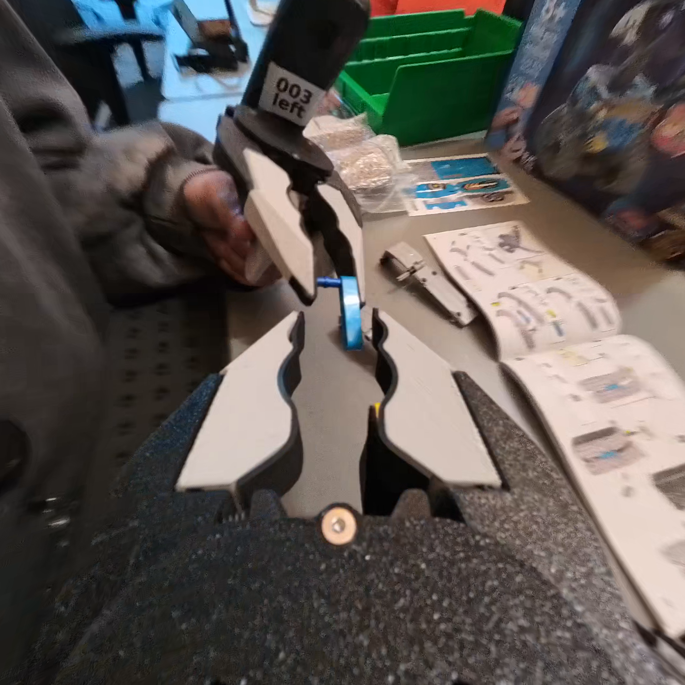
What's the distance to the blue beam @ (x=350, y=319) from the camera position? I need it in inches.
approximately 5.5 in

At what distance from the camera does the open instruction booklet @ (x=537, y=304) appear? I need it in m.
approximately 0.273 m

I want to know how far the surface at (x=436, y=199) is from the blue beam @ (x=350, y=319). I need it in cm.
approximately 33.7 cm

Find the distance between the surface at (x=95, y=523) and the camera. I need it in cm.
approximately 17.7 cm

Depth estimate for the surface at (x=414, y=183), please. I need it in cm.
approximately 35.4 cm

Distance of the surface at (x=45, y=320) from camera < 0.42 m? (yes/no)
yes

